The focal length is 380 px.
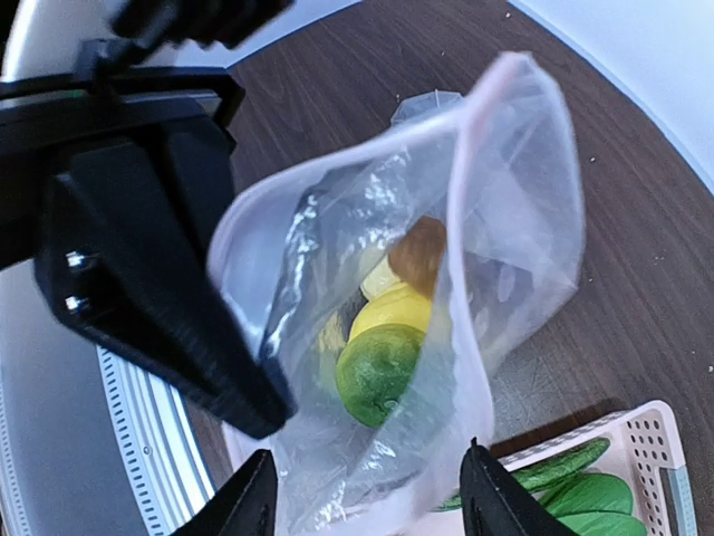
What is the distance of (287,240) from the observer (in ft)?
0.25

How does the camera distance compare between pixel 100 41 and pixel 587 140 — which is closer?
pixel 100 41

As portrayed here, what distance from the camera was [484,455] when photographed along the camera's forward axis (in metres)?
0.08

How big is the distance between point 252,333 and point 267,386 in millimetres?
13

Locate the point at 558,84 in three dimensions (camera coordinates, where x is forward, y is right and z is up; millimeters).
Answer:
(435, 271, 251)

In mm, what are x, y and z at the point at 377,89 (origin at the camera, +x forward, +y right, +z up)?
(488, 21, 243)

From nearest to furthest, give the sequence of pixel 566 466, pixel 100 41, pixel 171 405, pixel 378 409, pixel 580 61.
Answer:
pixel 100 41, pixel 378 409, pixel 566 466, pixel 171 405, pixel 580 61

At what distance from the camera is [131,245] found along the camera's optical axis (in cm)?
6.5

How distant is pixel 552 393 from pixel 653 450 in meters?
0.12

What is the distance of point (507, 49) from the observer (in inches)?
18.66

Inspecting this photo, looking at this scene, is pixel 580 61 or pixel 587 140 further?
pixel 580 61

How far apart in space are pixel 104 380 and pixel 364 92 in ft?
1.77

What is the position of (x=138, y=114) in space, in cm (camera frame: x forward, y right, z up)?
(7.4, -5.3, 3.6)

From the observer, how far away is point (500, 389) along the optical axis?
0.33m

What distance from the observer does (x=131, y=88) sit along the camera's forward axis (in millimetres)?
80

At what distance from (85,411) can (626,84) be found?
911 mm

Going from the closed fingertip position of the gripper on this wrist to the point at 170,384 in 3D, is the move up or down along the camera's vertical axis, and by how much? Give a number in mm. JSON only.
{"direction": "up", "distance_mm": 22}

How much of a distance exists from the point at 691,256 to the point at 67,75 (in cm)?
52.0

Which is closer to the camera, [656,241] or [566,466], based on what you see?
[566,466]

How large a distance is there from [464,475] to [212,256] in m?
0.08

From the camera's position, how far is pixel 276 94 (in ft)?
1.74

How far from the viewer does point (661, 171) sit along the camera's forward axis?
0.36 m

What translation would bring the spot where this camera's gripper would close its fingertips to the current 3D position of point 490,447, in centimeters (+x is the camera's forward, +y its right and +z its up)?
(22.1, 11.8, -11.5)

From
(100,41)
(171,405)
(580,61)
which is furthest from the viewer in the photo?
(580,61)

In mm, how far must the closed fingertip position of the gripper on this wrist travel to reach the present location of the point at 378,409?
140

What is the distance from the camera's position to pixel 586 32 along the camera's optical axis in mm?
433

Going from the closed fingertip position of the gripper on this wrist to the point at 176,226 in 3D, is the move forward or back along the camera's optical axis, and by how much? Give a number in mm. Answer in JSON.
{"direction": "back", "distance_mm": 18}
